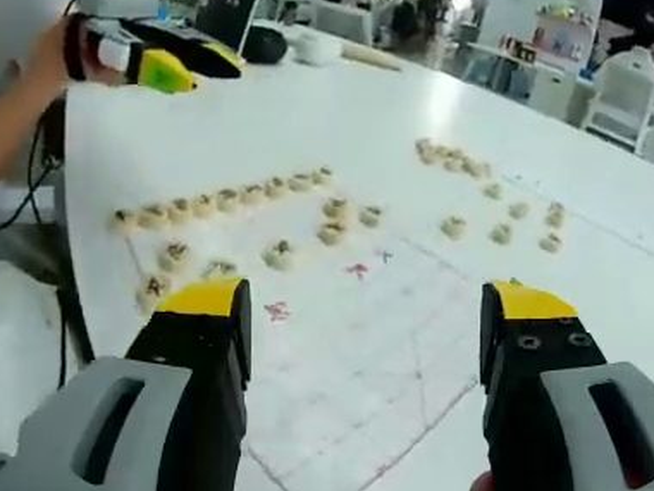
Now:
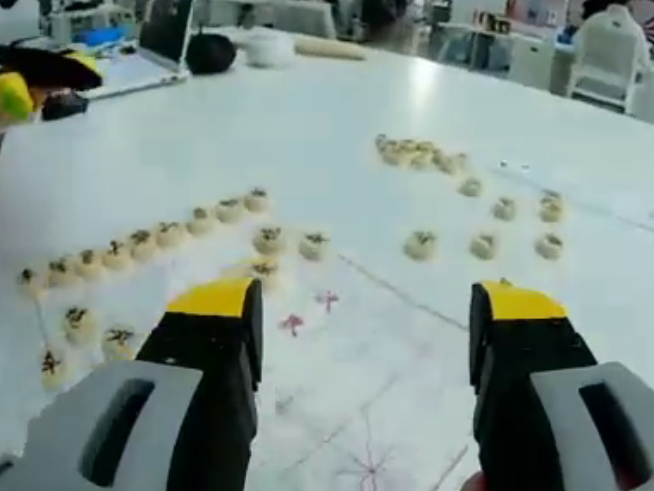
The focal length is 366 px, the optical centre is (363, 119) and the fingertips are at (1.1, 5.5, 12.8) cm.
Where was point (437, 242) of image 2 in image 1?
[465, 226]
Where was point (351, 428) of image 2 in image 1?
[399, 353]
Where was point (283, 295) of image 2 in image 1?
[348, 248]
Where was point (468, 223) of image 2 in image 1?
[490, 216]
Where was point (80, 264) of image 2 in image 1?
[174, 210]
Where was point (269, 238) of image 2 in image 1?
[338, 206]
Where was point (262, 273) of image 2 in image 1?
[335, 230]
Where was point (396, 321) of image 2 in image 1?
[434, 278]
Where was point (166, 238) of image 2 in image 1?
[249, 197]
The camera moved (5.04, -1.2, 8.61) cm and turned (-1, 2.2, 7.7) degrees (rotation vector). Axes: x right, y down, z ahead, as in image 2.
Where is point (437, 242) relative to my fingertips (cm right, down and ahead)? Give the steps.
Match in image 1: (465, 226)
Lens distortion: small
With the camera's turn undone = (465, 226) rotated by (1, -2.2, -7.7) degrees = (462, 205)
Shift in y = 205 - 242 = -37 px
Pixels from centre = 205 - 119 = 86 px
Depth = (focal length * move down - pixels from centre * move ahead) / shift = (366 * (-1.2) - 86 * 8.61) / (-37) = (-439.2 - 740.46) / (-37) = -1179.66 / (-37) = 31.9 cm
Right of the camera ≈ 6.8 cm
Down from the camera ≈ 11.3 cm
Offset = (right, down, depth) - fingertips = (6.8, 11.3, 31.9) - (1.1, 5.5, 12.8) = (5.7, 5.8, 19.1) cm
Between the fingers? no
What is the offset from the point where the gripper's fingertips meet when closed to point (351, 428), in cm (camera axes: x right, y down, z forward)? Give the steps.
Match in image 1: (399, 353)
Lens distortion: too large to triangulate
Depth by eye ≈ 14.7 cm
Right of the camera ≈ -0.6 cm
Down from the camera ≈ 16.9 cm
Offset = (right, down, depth) - fingertips = (-0.6, 16.9, 14.7) - (1.1, 5.5, 12.8) = (-1.7, 11.4, 1.9) cm
Between the fingers? no
